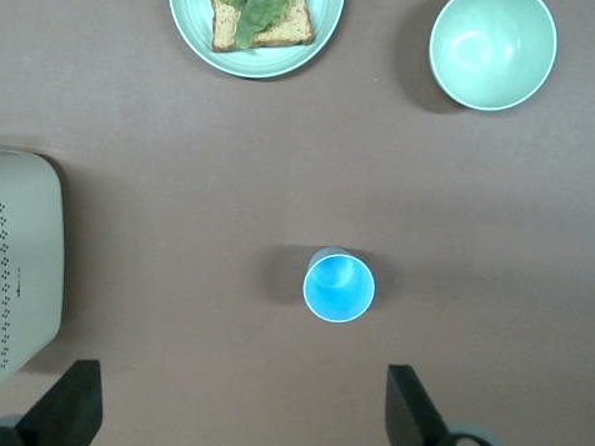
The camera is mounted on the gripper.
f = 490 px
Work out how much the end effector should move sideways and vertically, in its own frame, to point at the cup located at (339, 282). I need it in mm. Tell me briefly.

Move 88 mm to the right and 67 mm down.

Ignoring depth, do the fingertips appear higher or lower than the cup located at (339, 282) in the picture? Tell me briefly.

In the picture, the fingertips appear lower than the cup located at (339, 282).

